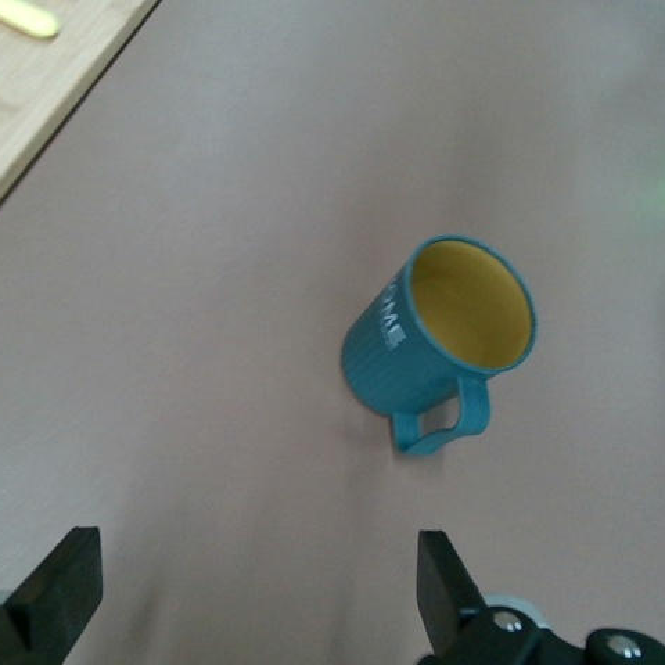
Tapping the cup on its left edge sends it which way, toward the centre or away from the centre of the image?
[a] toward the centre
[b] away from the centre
[b]
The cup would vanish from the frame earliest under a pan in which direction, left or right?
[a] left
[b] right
[a]
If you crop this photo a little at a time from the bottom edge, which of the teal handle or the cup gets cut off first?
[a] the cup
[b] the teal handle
[b]
